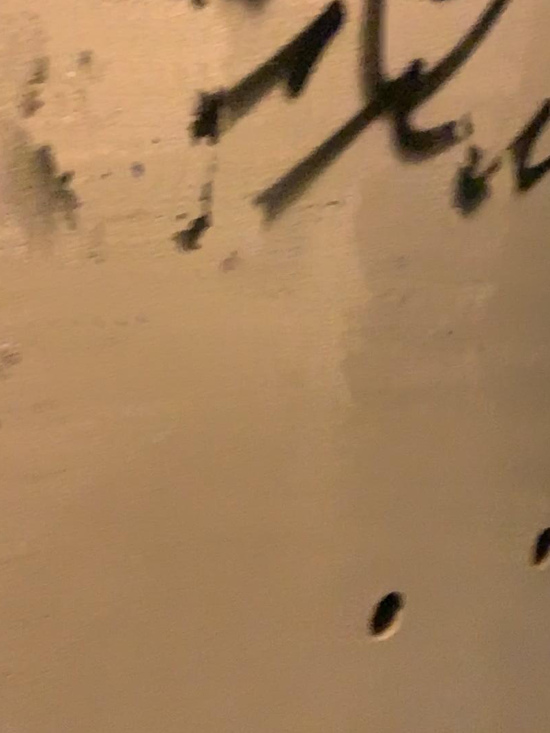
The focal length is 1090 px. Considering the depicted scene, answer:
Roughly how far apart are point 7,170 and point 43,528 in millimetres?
370

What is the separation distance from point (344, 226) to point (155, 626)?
51 centimetres

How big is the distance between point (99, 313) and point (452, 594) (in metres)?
0.84

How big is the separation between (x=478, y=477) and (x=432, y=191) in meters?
0.48

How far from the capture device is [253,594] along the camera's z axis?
1.37 meters

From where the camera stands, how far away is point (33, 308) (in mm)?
1048

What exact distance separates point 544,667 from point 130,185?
129 centimetres

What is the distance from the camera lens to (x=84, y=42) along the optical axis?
100 centimetres

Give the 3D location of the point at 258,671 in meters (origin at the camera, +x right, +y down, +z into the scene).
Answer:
(-0.02, 0.39, 1.42)

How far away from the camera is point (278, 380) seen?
1.29m

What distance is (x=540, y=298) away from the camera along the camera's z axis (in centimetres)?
162

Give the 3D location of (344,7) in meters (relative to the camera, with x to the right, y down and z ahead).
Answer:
(0.08, -0.40, 1.20)

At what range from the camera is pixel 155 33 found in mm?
1050

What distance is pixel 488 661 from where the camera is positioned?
1.82 m

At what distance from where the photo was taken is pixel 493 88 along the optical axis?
141cm

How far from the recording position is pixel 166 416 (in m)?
1.19

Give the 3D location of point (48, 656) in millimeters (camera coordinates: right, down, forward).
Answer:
(-241, 307, 1175)
